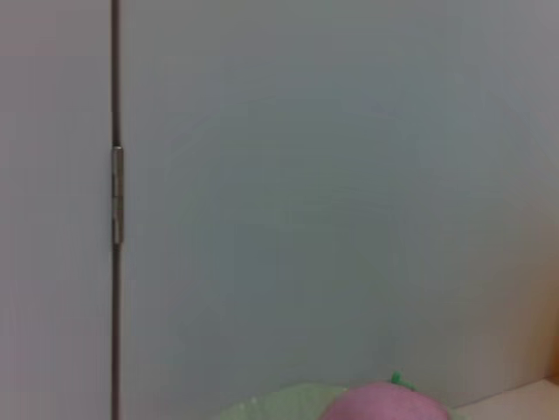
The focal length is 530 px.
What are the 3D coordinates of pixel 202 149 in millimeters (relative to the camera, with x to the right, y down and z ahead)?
(-34, -30, 252)

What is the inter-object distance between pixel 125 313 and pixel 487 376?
299 mm

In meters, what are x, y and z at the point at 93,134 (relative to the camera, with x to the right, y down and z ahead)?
(-0.075, -0.033, 0.225)

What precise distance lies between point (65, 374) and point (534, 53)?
0.334 m

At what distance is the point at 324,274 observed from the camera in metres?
0.311

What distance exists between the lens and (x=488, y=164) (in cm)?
35.4

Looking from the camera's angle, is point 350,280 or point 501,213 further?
point 501,213

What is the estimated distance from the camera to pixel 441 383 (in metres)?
0.392

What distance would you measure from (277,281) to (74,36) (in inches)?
6.25

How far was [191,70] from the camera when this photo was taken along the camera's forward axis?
0.239 metres

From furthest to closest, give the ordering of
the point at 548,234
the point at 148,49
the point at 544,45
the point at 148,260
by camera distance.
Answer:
the point at 548,234 > the point at 544,45 > the point at 148,260 > the point at 148,49

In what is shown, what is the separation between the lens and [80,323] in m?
0.246

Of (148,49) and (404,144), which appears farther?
(404,144)

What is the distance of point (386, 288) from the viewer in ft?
1.112

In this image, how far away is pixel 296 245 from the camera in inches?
11.63

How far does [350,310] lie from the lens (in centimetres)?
32.9

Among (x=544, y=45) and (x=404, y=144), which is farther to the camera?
(x=544, y=45)

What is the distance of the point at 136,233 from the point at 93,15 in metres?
0.095

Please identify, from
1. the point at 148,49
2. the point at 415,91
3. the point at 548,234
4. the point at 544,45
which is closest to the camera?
the point at 148,49

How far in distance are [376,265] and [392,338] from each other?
0.058 meters

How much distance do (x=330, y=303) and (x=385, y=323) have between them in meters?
0.050

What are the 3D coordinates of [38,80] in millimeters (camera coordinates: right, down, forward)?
(-91, -52, 209)

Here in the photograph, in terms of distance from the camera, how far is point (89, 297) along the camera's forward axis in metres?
0.245
